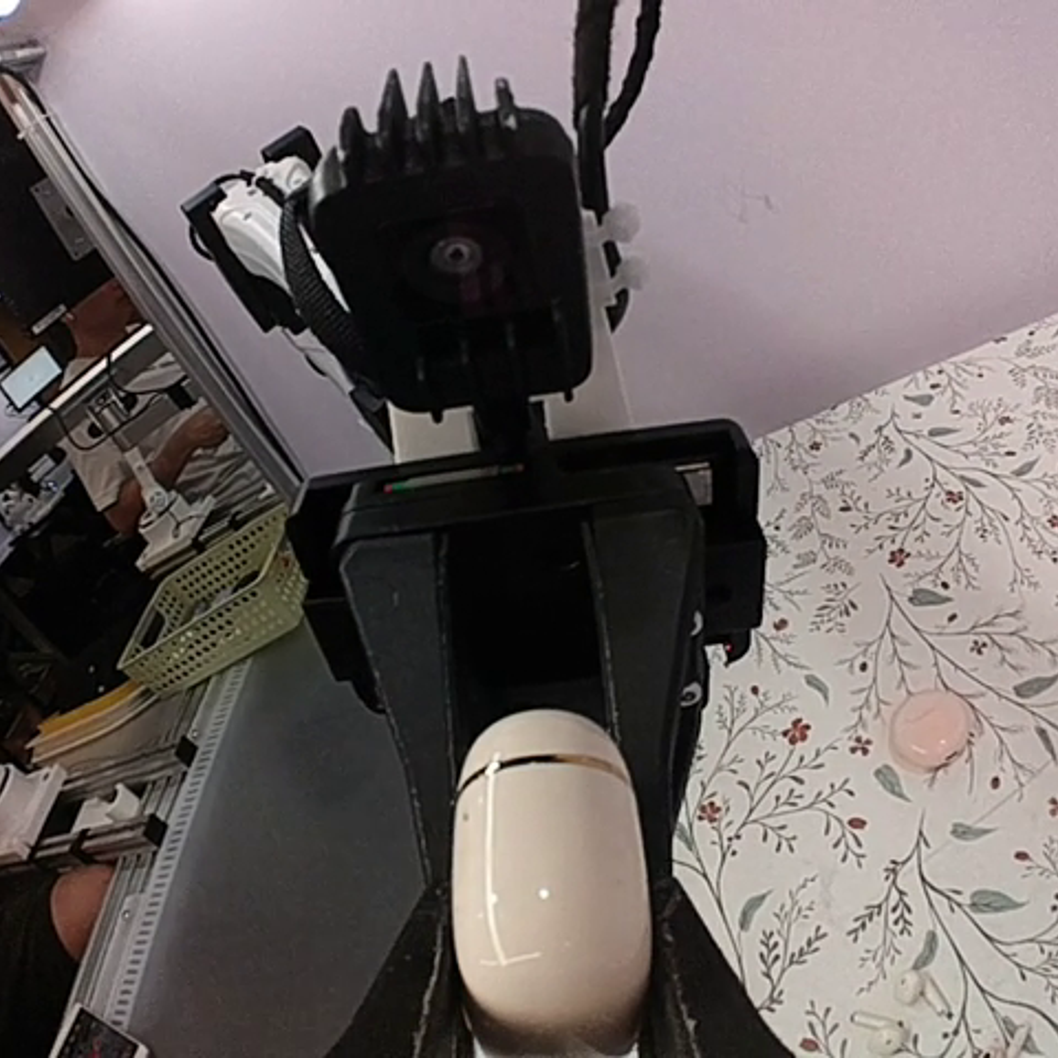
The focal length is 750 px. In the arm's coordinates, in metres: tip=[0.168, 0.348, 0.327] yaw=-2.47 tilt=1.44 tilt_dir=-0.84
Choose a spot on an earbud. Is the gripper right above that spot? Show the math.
Earbud: at (918, 990)
Going straight down, the gripper lands at: (554, 909)
Gap right in the image ≈ 0.044 m
Gap up in the image ≈ 0.066 m, after correcting for the viewing angle (in raw pixels, the point is below the landing spot)
Image right, in the arm's axes = (cos(yaw), sin(yaw)) = (cos(-2.47), sin(-2.47)) = (-0.783, -0.622)
Image up, in the arm's axes = (-sin(yaw), cos(yaw)) = (0.622, -0.783)
Move = gap right × image right + gap up × image up = 0.044 × (-0.783, -0.622) + 0.066 × (0.622, -0.783) = (0.007, -0.079) m
New position = tip + move = (0.168, 0.348) + (0.007, -0.079) = (0.175, 0.269) m
Length of the move = √(0.007² + (-0.079)²) = 0.079 m
Lined up (within 0.02 m)? 0.079 ≥ 0.02, so no
